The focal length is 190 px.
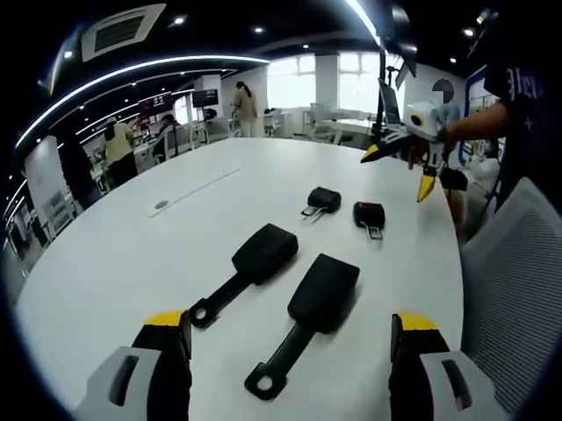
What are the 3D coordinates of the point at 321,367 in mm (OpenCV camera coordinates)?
(30, 131, 129)

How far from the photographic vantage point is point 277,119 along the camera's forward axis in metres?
3.492

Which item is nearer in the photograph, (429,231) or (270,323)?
(270,323)

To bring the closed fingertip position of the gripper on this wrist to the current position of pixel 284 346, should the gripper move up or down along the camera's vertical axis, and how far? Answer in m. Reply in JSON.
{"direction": "down", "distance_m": 0.055}

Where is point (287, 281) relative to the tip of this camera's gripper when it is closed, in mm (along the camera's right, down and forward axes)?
(-5, 10, 96)

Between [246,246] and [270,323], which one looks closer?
[270,323]

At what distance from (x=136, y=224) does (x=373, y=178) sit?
59.2 cm

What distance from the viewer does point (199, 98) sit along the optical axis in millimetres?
2571

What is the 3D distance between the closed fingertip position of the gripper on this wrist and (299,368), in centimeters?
7.4

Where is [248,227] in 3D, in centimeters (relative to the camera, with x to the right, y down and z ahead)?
(-6.5, 0.7, 29.4)

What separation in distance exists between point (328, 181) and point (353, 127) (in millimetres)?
1636

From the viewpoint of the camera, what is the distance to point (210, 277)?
21.6 cm

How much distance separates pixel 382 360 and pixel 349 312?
0.066 meters

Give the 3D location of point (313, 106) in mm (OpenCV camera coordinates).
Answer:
(352, -1662, 2250)

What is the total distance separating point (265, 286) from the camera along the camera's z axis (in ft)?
0.676

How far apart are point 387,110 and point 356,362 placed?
2.606 feet

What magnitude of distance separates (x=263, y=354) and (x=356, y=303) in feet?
0.364

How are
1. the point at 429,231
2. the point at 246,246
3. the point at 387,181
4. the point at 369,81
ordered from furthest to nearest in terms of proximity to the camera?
the point at 369,81 > the point at 387,181 > the point at 429,231 > the point at 246,246

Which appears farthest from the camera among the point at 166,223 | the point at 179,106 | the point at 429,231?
the point at 179,106

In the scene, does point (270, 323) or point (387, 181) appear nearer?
point (270, 323)

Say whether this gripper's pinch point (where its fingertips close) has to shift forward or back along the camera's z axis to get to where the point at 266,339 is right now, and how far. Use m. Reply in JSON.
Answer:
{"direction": "forward", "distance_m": 0.039}

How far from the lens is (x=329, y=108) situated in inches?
128.21

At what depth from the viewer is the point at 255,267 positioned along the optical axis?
19.7 cm

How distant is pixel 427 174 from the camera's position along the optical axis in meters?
0.249

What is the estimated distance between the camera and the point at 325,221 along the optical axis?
30.0 cm

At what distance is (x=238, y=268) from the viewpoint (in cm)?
20.3

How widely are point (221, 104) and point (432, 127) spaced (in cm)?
543.9
